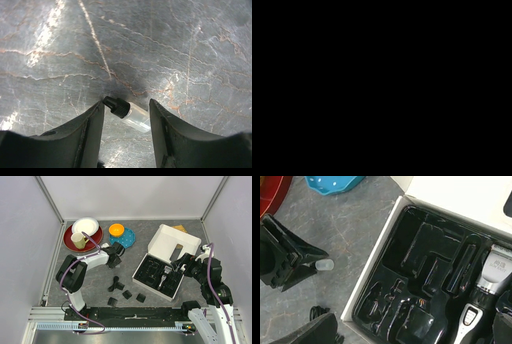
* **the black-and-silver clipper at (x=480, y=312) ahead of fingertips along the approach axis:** 11 cm
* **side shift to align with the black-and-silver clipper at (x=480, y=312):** 8 cm to the right
